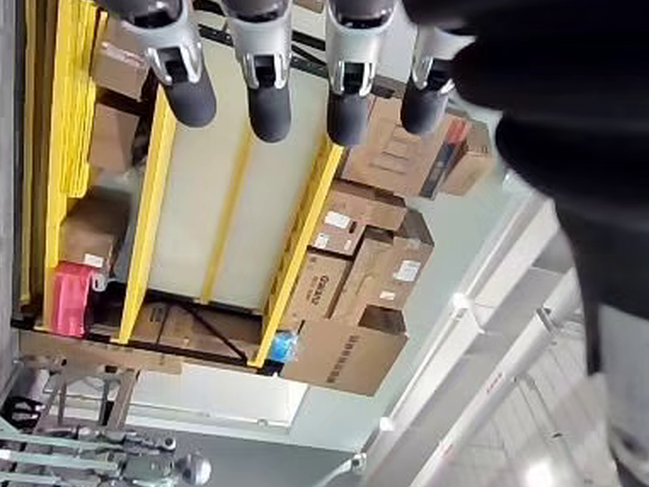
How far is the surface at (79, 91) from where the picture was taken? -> 81.7 in.
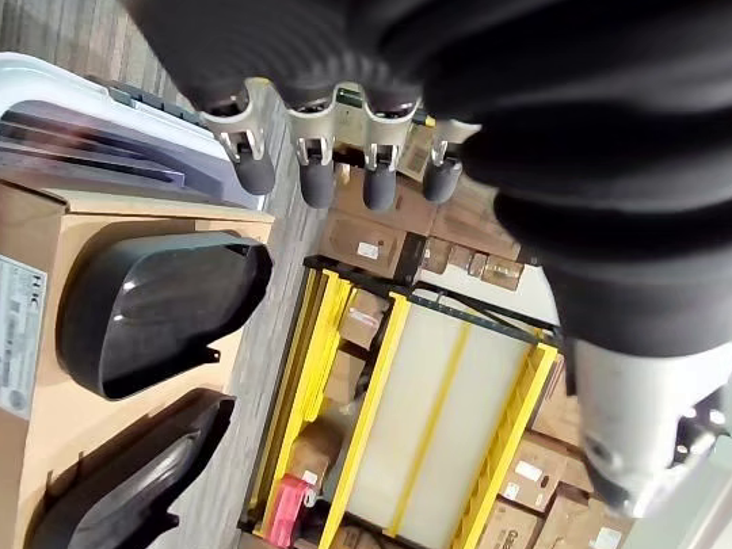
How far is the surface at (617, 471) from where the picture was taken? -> 3.4 in.
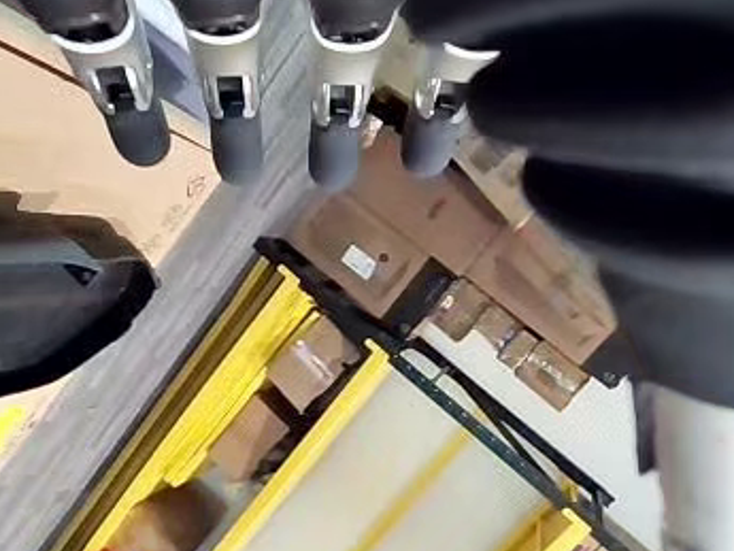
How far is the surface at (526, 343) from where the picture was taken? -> 81.9 in.
